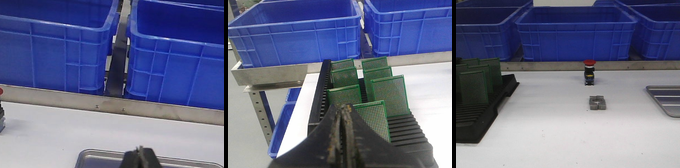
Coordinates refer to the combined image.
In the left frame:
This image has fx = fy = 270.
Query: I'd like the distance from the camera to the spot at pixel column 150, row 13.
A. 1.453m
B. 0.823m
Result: B
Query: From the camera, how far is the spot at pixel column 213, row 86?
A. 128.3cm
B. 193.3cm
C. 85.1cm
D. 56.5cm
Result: D
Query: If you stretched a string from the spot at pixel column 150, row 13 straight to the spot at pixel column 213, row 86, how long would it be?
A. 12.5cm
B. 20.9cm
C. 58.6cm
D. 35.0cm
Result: D
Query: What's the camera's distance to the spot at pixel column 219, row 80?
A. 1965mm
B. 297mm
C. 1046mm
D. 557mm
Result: D
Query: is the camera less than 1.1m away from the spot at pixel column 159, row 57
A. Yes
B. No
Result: A
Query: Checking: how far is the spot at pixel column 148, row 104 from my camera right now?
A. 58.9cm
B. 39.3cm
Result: A
